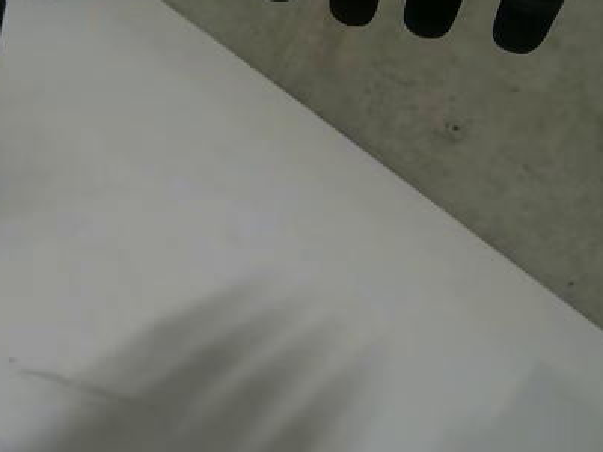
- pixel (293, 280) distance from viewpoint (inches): 14.3
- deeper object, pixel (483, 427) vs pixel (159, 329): pixel (483, 427)
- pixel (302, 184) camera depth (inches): 19.5
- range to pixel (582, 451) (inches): 15.1
